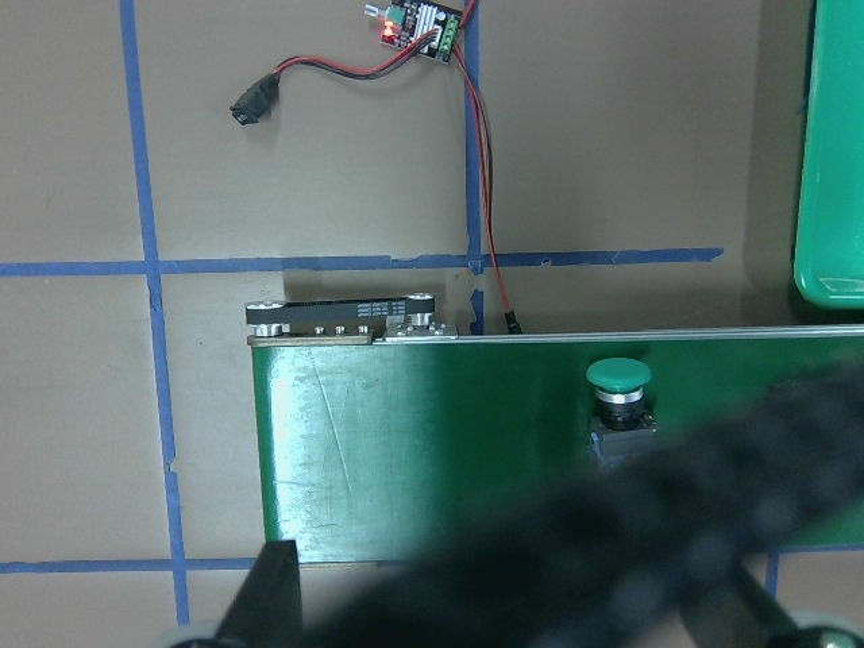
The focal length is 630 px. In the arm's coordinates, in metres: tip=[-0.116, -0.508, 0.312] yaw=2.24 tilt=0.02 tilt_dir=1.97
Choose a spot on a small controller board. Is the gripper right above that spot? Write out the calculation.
Small controller board: pixel (412, 26)
Spot straight below the gripper: (449, 369)
Offset right in the picture ≈ -0.019 m
Offset up in the picture ≈ 0.232 m
Picture right, in the arm's axes = (cos(yaw), sin(yaw)) = (cos(2.24), sin(2.24)) = (-0.620, 0.784)
Picture up, in the arm's axes = (-sin(yaw), cos(yaw)) = (-0.784, -0.620)
Move = offset right × picture right + offset up × picture up = -0.019 × (-0.620, 0.784) + 0.232 × (-0.784, -0.620) = (-0.170, -0.159) m
Goal = tip + move = (-0.116, -0.508) + (-0.170, -0.159) = (-0.286, -0.667) m
Distance to move = √((-0.170)² + (-0.159)²) = 0.233 m
Lined up (within 0.02 m)? 0.233 ≥ 0.02, so no
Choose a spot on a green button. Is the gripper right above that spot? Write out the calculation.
Green button: pixel (613, 374)
Spot straight below the gripper: (449, 369)
Offset right in the picture ≈ 0.103 m
Offset up in the picture ≈ -0.004 m
Picture right, in the arm's axes = (cos(yaw), sin(yaw)) = (cos(2.24), sin(2.24)) = (-0.620, 0.784)
Picture up, in the arm's axes = (-sin(yaw), cos(yaw)) = (-0.784, -0.620)
Move = offset right × picture right + offset up × picture up = 0.103 × (-0.620, 0.784) + (-0.004) × (-0.784, -0.620) = (-0.061, 0.083) m
Goal = tip + move = (-0.116, -0.508) + (-0.061, 0.083) = (-0.177, -0.425) m
Distance to move = √((-0.061)² + 0.083²) = 0.103 m
Lined up (within 0.02 m)? 0.103 ≥ 0.02, so no
